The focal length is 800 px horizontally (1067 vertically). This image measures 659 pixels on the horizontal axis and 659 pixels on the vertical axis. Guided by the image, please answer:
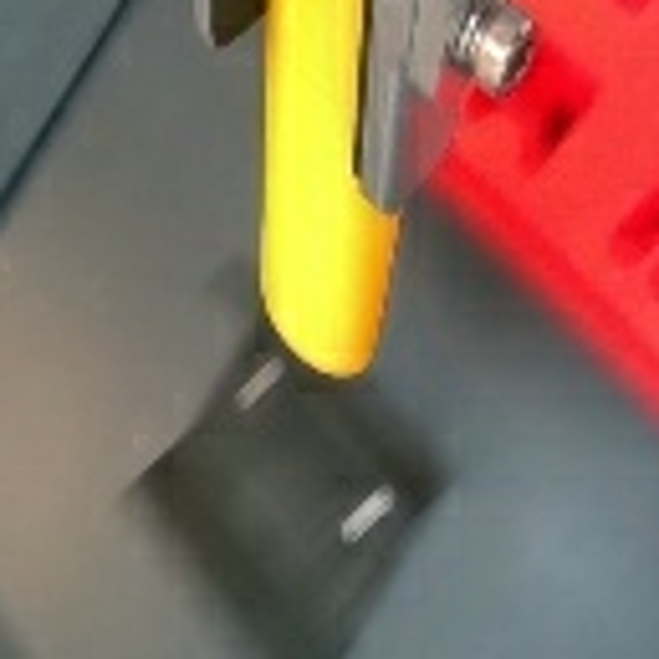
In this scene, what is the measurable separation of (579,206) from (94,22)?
0.972 ft

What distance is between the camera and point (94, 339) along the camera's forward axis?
464mm

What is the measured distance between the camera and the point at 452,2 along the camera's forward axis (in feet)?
0.35

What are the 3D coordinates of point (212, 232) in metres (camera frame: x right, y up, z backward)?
(-0.067, 0.042, -0.451)

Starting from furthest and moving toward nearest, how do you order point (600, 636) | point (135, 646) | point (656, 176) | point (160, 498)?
point (135, 646) > point (160, 498) > point (600, 636) > point (656, 176)

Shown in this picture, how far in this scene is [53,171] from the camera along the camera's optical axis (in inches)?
18.91

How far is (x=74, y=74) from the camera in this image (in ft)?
1.56

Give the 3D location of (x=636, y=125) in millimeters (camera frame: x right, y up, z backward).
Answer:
(133, 67, -349)

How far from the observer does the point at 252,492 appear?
426mm

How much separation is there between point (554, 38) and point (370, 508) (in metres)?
0.19

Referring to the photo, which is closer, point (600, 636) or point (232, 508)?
point (600, 636)

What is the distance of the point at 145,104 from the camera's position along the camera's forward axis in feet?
1.54

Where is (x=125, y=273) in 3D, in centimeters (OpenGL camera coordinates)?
(-12.0, 2.5, -46.3)

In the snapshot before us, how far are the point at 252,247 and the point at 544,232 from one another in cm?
16.3

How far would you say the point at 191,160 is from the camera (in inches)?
18.01

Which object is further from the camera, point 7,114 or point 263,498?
point 7,114

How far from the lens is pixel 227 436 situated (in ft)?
1.42

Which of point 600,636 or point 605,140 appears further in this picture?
point 600,636

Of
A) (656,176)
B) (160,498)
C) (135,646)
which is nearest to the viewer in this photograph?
(656,176)

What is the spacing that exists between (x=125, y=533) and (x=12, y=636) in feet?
0.28

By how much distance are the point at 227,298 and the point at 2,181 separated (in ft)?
0.52

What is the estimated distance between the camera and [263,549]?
0.42 m

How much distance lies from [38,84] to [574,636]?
37.3 centimetres
